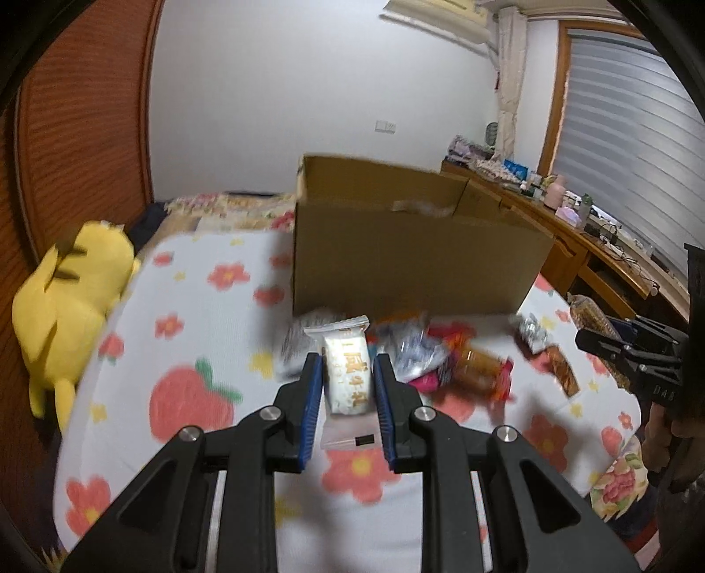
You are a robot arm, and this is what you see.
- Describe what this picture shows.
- A gripper holds a small white packet over a surface covered in flower and strawberry print, with a cardboard box and several shiny packets behind it and a second gripper at the right.
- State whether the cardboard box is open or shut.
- The cardboard box is open at the top.
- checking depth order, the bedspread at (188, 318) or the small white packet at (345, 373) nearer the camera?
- The small white packet.
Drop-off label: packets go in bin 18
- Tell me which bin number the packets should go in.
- The packets should go in bin 18.
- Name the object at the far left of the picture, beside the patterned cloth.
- A yellow plush toy
